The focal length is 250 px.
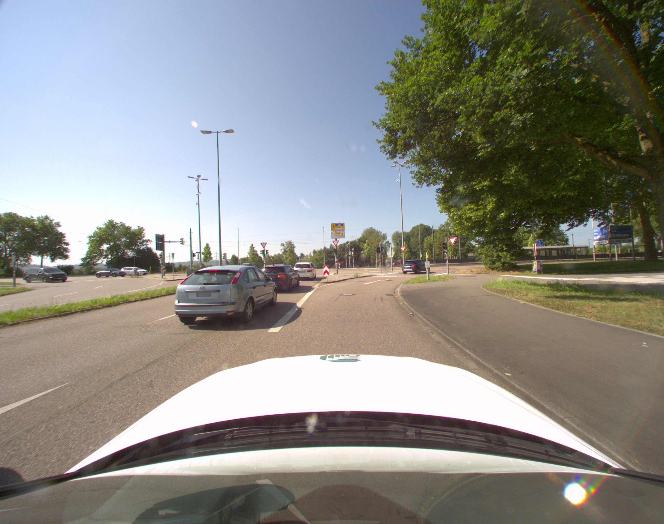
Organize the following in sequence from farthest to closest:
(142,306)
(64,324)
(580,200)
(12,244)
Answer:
(12,244)
(580,200)
(142,306)
(64,324)

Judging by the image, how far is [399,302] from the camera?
8.95 m

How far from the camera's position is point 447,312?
6.45 m

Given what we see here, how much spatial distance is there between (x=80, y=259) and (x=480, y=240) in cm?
9094

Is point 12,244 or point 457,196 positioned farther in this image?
point 12,244

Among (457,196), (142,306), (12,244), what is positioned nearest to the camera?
(142,306)

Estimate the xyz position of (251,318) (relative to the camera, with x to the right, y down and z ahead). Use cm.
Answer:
(-225, 149, 653)

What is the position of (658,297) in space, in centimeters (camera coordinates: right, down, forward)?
(709, 79, 547)

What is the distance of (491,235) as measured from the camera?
25792mm

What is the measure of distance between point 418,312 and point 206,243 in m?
75.8

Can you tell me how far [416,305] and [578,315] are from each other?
11.9 ft

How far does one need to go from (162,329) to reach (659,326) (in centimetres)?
995

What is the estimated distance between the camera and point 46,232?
216ft

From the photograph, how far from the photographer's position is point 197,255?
36.1 meters

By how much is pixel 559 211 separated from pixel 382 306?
20.8 metres

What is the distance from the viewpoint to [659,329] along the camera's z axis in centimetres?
422

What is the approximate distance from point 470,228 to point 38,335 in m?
30.8

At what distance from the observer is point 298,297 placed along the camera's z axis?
1116cm

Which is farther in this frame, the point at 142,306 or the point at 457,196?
the point at 457,196

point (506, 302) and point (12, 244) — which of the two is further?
point (12, 244)

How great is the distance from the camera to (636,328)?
4.33 metres

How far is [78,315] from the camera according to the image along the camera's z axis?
25.2 feet

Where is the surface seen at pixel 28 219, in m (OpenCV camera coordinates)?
(-82.14, -10.94, 66.28)
